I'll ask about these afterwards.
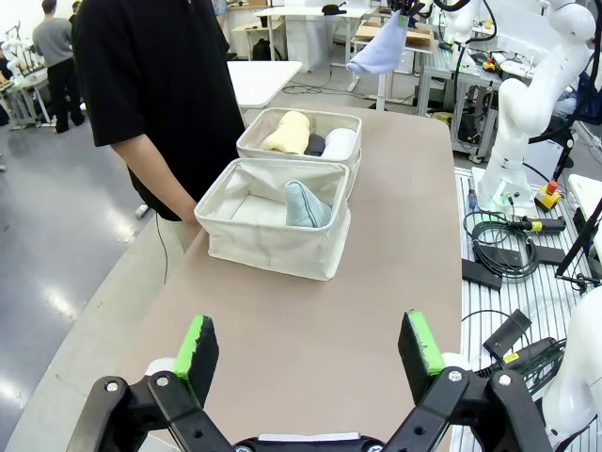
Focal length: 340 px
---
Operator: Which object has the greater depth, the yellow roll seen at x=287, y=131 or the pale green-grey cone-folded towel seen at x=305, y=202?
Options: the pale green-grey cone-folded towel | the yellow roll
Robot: the yellow roll
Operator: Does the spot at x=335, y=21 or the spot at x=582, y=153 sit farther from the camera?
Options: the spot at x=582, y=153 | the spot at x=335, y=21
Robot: the spot at x=335, y=21
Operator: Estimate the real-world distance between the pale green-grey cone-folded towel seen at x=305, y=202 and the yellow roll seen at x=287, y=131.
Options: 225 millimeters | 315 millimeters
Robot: 315 millimeters
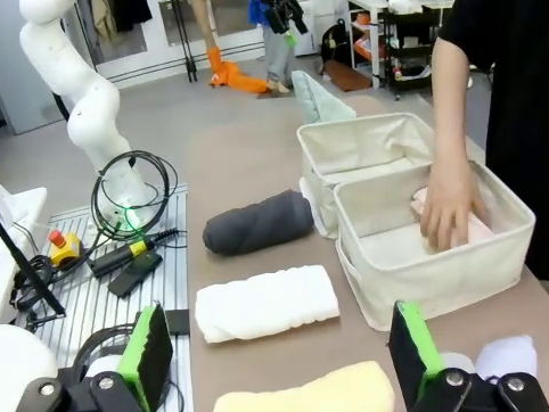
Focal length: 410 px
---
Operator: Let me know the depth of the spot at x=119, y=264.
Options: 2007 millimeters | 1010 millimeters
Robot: 1010 millimeters
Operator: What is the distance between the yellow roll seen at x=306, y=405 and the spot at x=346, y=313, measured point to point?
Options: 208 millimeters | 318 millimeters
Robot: 208 millimeters
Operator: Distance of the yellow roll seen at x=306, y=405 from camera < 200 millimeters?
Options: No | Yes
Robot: No
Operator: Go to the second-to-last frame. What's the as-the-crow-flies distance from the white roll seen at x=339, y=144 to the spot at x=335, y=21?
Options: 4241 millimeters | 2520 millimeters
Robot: 4241 millimeters
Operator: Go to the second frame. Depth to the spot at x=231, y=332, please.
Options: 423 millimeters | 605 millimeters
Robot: 605 millimeters
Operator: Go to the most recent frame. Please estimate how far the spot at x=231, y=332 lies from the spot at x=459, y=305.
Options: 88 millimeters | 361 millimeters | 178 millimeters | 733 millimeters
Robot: 361 millimeters
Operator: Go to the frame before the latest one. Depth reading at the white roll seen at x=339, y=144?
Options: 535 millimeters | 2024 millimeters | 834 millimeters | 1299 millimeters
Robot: 834 millimeters
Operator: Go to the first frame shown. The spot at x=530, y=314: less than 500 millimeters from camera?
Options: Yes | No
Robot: No
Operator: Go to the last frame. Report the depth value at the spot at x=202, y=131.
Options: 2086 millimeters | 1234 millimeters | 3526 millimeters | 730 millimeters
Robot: 1234 millimeters
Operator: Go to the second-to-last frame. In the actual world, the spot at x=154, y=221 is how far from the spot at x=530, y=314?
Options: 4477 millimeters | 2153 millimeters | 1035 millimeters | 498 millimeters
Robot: 2153 millimeters
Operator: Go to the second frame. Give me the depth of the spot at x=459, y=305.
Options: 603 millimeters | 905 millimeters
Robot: 603 millimeters
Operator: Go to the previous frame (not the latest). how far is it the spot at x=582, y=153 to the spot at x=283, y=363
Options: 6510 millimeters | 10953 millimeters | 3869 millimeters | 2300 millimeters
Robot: 3869 millimeters
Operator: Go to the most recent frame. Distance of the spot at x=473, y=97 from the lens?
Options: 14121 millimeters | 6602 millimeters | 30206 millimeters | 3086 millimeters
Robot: 3086 millimeters
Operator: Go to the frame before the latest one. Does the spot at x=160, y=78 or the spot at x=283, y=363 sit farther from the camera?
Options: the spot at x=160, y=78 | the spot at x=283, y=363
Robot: the spot at x=160, y=78
